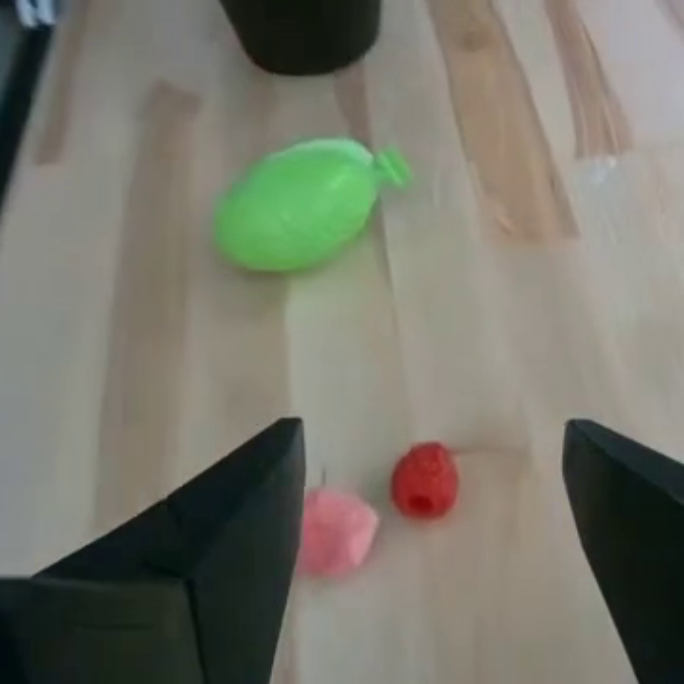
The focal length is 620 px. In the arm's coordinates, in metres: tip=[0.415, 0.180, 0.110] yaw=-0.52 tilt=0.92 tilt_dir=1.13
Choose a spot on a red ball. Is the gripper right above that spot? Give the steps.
Red ball: pixel (426, 472)
Spot straight below the gripper: (455, 576)
Offset right in the picture ≈ -0.008 m
Offset up in the picture ≈ 0.030 m
Picture right, in the arm's axes = (cos(yaw), sin(yaw)) = (cos(-0.52), sin(-0.52)) = (0.868, -0.497)
Picture up, in the arm's axes = (-sin(yaw), cos(yaw)) = (0.497, 0.868)
Move = offset right × picture right + offset up × picture up = -0.008 × (0.868, -0.497) + 0.030 × (0.497, 0.868) = (0.008, 0.030) m
New position = tip + move = (0.415, 0.180) + (0.008, 0.030) = (0.423, 0.210) m
Distance to move = √(0.008² + 0.030²) = 0.031 m
Lined up (within 0.02 m)? 0.031 ≥ 0.02, so no
